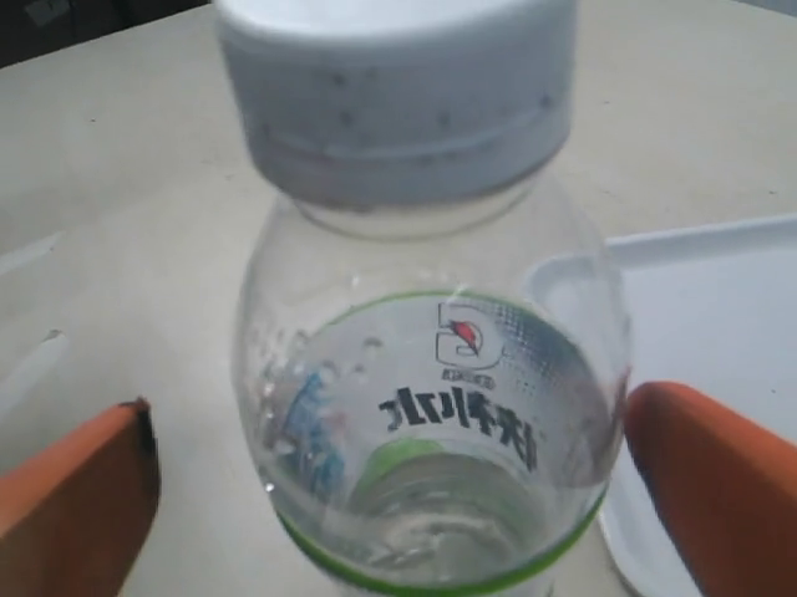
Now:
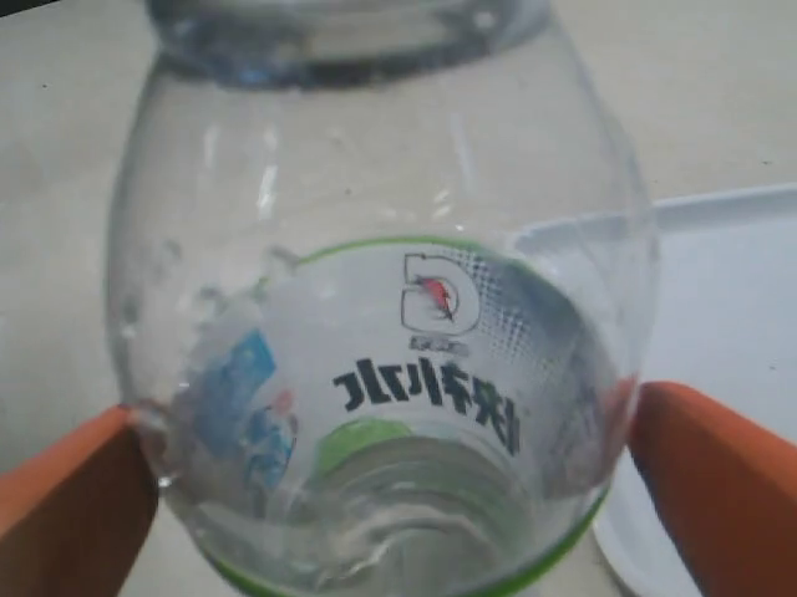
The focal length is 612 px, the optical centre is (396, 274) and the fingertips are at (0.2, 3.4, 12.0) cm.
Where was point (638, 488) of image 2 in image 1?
[639, 490]
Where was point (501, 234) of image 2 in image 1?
[515, 288]
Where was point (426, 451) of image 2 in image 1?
[455, 466]
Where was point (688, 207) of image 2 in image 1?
[694, 236]
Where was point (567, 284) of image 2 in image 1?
[570, 328]
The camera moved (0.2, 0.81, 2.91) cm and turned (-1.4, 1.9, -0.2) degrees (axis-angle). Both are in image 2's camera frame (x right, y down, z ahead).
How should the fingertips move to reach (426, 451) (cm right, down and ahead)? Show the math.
Match in image 1: (455, 466)
Lens distortion: small
Without the rotation = (455, 466) rotated by (1.4, -1.9, 0.2) degrees = (434, 449)
Parallax in x = 434 - 426 = 8 px, too small to triangulate
Depth by eye ≈ 13.0 cm
Right of the camera = (x - centre x) * depth / focal length = (426 - 396) * 13.0 / 612 = 0.6 cm
Down from the camera = (y - centre y) * depth / focal length = (451 - 274) * 13.0 / 612 = 3.8 cm
From the fingertips = (right, down, depth) - fingertips = (0.6, 3.8, 13.0) - (0.2, 3.4, 12.0) = (0.4, 0.4, 1.0) cm
Between the fingers? maybe
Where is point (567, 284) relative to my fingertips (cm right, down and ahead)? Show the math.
Match in image 1: (570, 328)
Lens distortion: too large to triangulate
Depth by eye ≈ 30.1 cm
Right of the camera = (x - centre x) * depth / focal length = (567 - 396) * 30.1 / 612 = 8.4 cm
Down from the camera = (y - centre y) * depth / focal length = (284 - 274) * 30.1 / 612 = 0.5 cm
From the fingertips = (right, down, depth) - fingertips = (8.4, 0.5, 30.1) - (0.2, 3.4, 12.0) = (8.2, -2.9, 18.1) cm
Between the fingers? no
